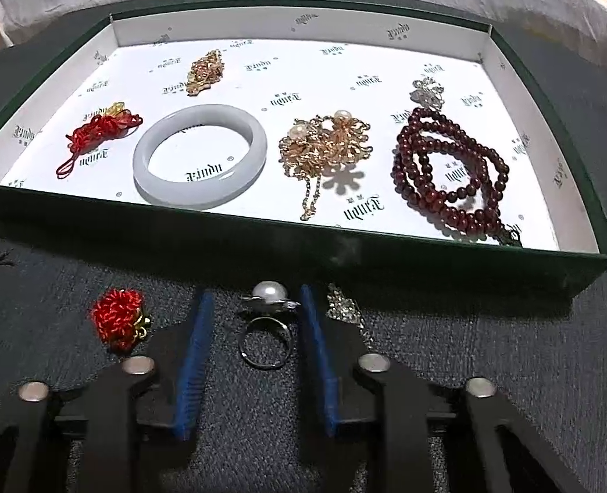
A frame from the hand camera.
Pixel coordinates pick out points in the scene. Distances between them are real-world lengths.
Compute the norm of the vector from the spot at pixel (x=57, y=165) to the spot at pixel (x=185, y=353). 0.16 m
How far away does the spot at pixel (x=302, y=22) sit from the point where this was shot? 0.23 m
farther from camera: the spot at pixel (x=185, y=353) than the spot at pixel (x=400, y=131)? No
